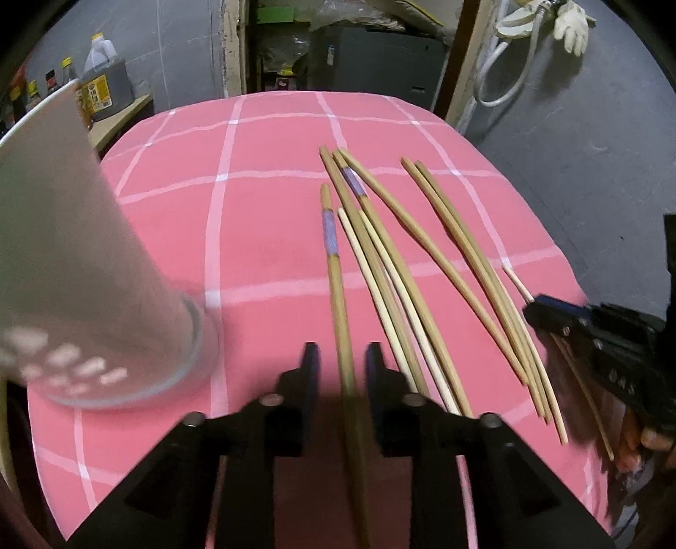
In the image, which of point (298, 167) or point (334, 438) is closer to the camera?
point (334, 438)

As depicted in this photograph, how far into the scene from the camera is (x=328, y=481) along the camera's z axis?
0.308 ft

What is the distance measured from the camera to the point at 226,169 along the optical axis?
0.599 feet

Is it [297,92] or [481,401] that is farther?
[297,92]

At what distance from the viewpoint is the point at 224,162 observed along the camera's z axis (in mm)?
187

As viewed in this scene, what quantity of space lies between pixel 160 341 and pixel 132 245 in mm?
39

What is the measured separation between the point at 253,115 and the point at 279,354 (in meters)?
0.256

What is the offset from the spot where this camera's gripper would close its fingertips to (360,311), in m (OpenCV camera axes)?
(0.011, -0.021, 0.010)

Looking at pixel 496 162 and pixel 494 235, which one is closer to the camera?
pixel 494 235

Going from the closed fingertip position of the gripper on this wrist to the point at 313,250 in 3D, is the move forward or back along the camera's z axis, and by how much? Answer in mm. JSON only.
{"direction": "forward", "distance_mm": 26}

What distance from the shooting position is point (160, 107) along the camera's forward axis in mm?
446

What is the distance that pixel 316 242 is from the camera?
16.0 centimetres

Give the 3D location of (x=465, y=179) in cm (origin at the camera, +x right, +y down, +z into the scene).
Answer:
(12.6, -10.5, 22.1)

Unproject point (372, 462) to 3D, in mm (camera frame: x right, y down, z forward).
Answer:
(15, 83, 101)

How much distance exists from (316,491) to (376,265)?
128 millimetres

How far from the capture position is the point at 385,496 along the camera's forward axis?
9.1 cm

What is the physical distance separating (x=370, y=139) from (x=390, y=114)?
0.284ft

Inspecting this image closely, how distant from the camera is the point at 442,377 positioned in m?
0.124

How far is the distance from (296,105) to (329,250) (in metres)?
0.227

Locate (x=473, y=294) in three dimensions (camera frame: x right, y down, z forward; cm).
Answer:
(8.5, 0.6, 15.0)

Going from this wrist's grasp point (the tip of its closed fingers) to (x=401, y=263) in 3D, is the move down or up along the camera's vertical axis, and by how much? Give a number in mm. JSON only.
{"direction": "up", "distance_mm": 48}

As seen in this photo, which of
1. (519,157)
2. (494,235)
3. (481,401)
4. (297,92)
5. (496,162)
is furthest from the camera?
(496,162)

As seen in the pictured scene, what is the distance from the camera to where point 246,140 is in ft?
0.676

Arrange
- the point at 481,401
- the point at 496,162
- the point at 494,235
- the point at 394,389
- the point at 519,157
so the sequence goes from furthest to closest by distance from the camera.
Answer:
1. the point at 496,162
2. the point at 519,157
3. the point at 494,235
4. the point at 481,401
5. the point at 394,389

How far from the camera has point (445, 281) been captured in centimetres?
15.7

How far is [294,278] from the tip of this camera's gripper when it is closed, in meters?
0.049

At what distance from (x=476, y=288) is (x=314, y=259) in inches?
4.29
